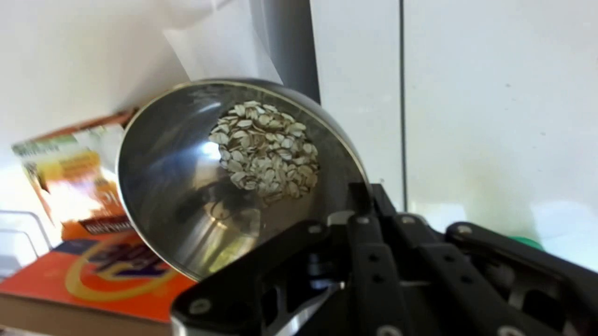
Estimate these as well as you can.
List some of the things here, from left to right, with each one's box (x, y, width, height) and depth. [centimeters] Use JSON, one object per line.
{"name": "orange detergent box", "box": [0, 231, 195, 91], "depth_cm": 35.1}
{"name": "orange detergent box", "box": [12, 109, 124, 131], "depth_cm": 31.5}
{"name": "rolled oats", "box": [209, 101, 110, 103], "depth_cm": 20.1}

